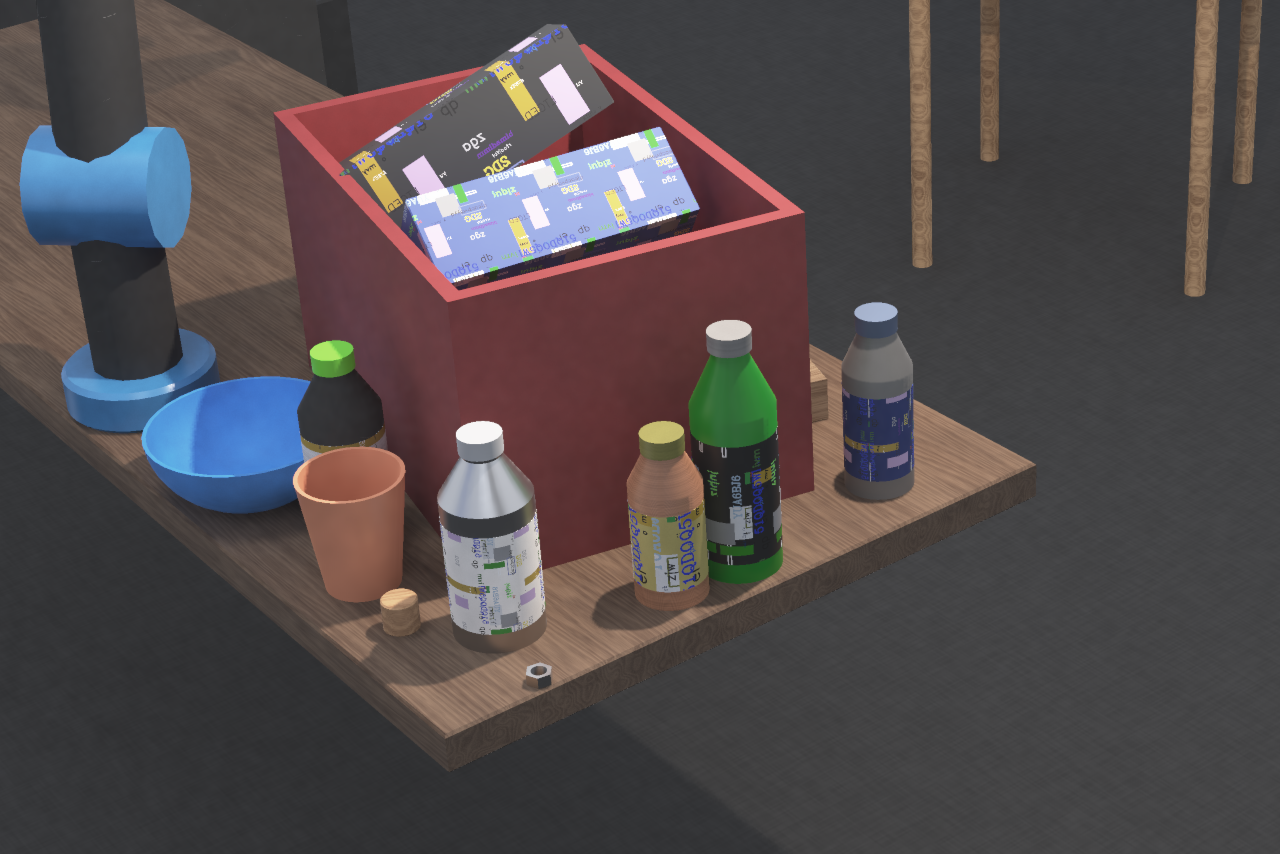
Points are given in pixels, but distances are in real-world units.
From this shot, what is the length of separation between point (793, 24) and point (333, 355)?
2.821 meters

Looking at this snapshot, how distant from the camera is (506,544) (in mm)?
1666

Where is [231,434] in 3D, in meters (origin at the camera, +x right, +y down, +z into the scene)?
(-0.309, 0.006, 1.951)

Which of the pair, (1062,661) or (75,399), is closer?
(75,399)

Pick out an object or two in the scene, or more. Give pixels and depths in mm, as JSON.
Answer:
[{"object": "cylinder", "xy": [400, 612], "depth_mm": 1718}, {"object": "box", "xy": [483, 122], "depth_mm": 1876}]

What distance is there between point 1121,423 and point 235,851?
4.116ft

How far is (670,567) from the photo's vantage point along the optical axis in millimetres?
1718

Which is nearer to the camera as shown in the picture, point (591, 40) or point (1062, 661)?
point (1062, 661)

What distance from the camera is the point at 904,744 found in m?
2.643

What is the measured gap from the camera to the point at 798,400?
71.68 inches

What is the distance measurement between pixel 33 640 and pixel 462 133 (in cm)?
126.7

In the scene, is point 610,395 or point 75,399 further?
point 75,399

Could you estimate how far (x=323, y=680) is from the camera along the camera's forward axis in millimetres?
2811

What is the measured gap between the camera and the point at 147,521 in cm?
313.3

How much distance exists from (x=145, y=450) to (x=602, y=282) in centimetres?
38.3

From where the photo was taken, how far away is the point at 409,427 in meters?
1.838

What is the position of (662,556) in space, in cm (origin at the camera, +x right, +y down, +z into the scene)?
(1.5, 8.6, 171.5)

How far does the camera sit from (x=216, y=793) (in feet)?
8.676
